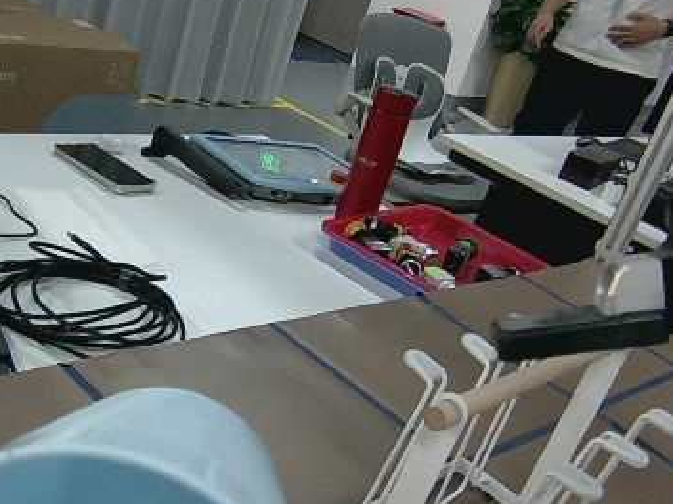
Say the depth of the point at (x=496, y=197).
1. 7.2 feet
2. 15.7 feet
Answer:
1
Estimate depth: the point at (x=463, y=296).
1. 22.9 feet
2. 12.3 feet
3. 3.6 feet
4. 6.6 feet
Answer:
3
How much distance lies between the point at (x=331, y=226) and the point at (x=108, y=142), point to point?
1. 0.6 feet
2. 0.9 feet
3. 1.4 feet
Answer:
3
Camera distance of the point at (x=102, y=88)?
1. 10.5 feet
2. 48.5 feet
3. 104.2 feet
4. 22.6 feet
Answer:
1
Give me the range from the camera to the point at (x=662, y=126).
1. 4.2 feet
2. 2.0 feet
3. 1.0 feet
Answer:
1
